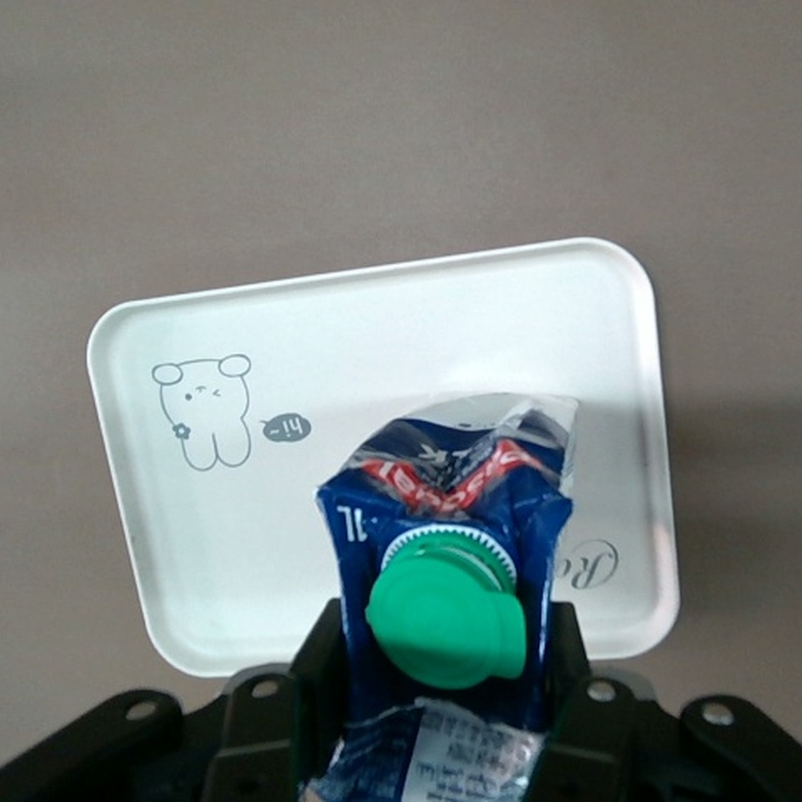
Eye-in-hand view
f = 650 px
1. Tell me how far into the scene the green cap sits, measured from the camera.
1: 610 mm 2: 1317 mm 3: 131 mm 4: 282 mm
3: 131 mm
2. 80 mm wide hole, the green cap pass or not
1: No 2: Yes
2: Yes
